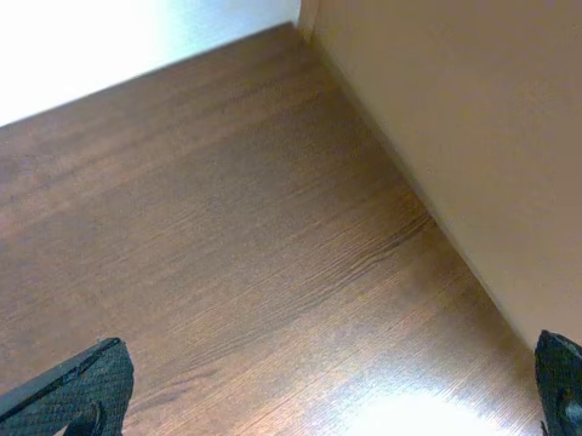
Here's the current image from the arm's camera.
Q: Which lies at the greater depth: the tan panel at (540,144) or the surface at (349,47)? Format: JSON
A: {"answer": "surface at (349,47)"}
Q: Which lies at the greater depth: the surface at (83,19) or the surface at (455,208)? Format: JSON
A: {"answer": "surface at (455,208)"}
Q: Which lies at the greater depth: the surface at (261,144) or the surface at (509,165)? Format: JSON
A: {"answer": "surface at (261,144)"}
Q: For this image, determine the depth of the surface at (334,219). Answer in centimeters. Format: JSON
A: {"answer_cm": 57.2}
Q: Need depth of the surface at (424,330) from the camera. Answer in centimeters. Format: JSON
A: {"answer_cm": 53.8}
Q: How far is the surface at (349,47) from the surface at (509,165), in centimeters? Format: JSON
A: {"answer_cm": 31.7}
